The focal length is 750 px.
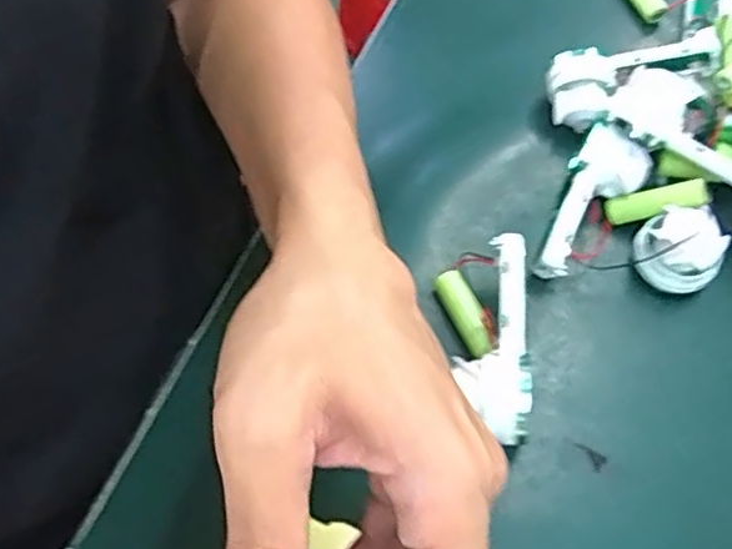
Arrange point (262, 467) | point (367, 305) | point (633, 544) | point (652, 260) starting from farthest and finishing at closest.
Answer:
point (652, 260) → point (633, 544) → point (367, 305) → point (262, 467)

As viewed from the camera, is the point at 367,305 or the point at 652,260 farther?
the point at 652,260

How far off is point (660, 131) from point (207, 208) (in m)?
0.245

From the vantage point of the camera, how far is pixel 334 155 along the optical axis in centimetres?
28.1

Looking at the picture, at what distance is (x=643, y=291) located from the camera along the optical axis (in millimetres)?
398

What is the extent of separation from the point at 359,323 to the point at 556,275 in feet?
0.613

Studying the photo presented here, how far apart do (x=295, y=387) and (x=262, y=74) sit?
0.541ft

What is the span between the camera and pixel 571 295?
39.6cm

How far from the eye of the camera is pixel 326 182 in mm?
268

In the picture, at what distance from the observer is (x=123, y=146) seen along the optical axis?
336 mm

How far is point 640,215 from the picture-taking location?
0.398m

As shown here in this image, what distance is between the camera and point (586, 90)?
42.4cm

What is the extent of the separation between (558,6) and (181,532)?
412 mm

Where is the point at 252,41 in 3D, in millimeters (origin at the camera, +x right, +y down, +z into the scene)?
(-53, -110, 342)

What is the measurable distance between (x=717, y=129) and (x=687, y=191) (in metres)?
0.059

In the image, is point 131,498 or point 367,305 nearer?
point 367,305

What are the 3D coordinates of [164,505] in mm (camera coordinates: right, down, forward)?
(-90, 102, 353)

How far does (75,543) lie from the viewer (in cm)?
34.7

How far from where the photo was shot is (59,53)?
0.260m

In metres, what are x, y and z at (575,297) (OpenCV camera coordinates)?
(0.111, 0.011, 0.395)

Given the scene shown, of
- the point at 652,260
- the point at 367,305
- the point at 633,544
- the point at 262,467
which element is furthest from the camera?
the point at 652,260

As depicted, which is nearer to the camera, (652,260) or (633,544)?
(633,544)

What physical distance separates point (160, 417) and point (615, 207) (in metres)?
0.260
